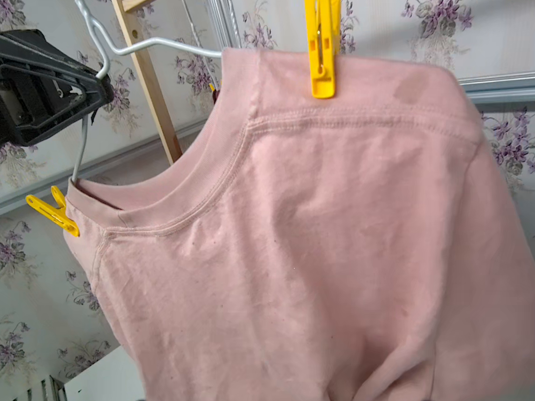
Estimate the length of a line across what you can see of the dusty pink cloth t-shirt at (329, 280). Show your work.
Physical size ≈ 32.3 cm
Opposite edges: (141, 372), (508, 194)
Size in pixels = sqrt((508 - 141)^2 + (372 - 194)^2) = 408 px
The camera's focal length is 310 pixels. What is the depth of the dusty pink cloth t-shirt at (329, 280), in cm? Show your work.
Distance = focal length * physical size / size in pixels = 310 * 32.3 / 408 = 24.5 cm
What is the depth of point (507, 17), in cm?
43.4
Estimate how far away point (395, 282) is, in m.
0.227
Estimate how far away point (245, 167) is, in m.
0.215
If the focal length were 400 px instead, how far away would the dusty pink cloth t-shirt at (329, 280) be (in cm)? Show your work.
Distance = focal length * physical size / size in pixels = 400 * 32.3 / 408 = 31.7 cm
